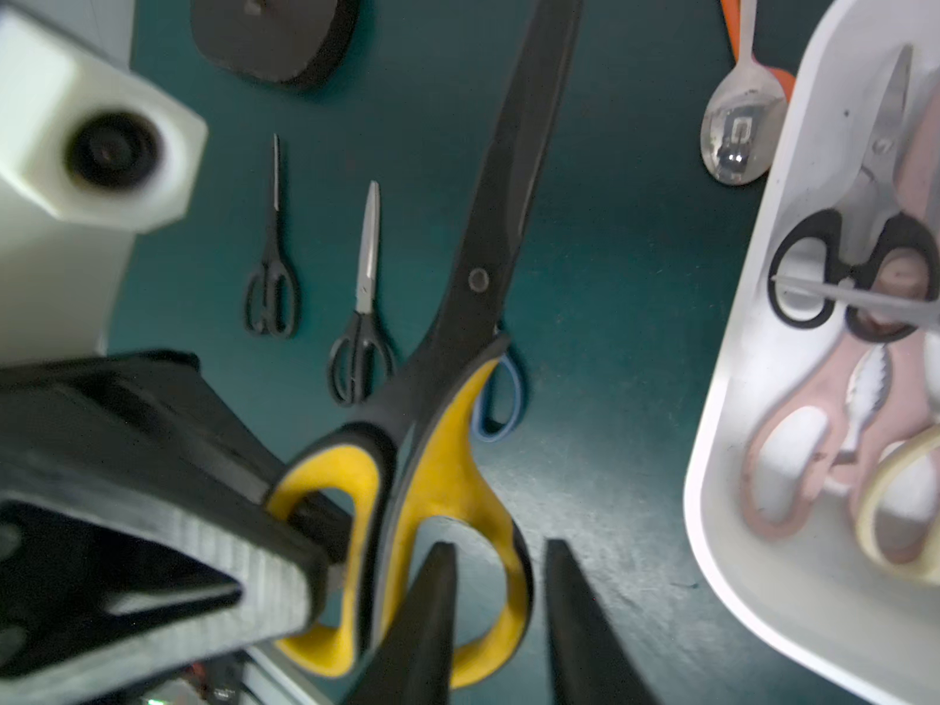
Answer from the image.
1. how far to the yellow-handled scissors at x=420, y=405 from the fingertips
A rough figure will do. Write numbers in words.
Four centimetres
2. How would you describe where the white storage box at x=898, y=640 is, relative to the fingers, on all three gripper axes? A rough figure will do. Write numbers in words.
Right by sixteen centimetres, down by eight centimetres, forward by three centimetres
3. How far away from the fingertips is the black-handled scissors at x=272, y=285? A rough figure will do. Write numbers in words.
Thirty-five centimetres
